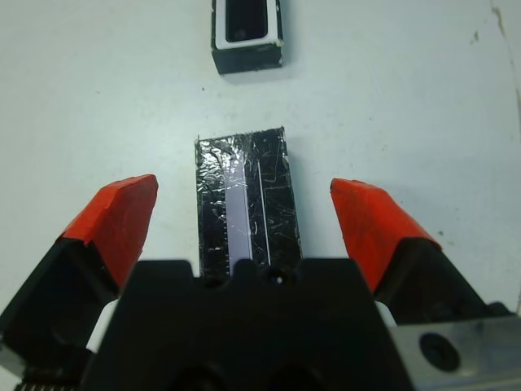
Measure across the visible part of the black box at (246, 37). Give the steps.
Physical size ~ 4.9 cm
Endpoints: (212, 37), (282, 37)
Apparent size = 282 - 212 = 70 px
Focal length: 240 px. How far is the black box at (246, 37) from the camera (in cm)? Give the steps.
Distance = focal length * physical size / apparent size = 240 * 4.9 / 70 = 16.8 cm
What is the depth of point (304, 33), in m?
0.19
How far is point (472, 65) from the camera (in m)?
0.16
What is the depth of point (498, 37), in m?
0.16
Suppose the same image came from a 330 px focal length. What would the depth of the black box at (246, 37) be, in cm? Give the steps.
Distance = focal length * physical size / apparent size = 330 * 4.9 / 70 = 23.1 cm
